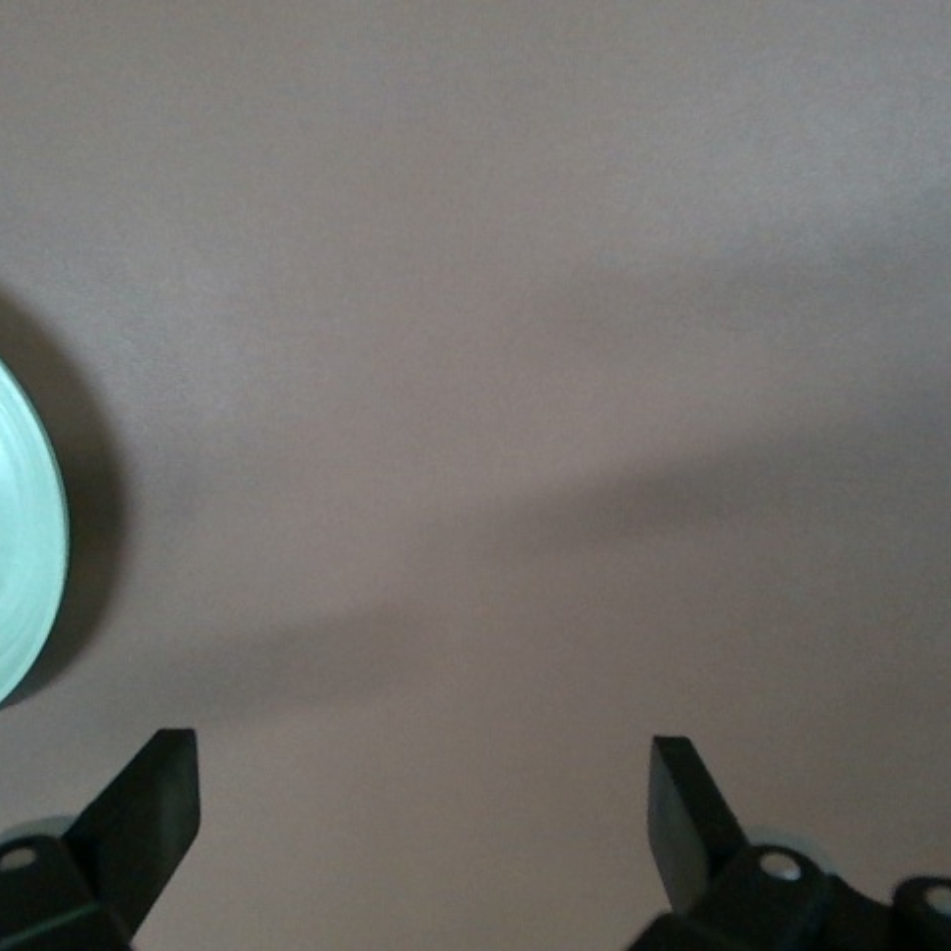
can u tell if the mint plate at (14, 498) is left or right of gripper
Reply in plain English.
Answer:
Confirmed: left.
The mint plate at (14, 498): still ahead of the fingertips after they advance 300 mm in the direction they face? Answer yes or no.
Answer:
no
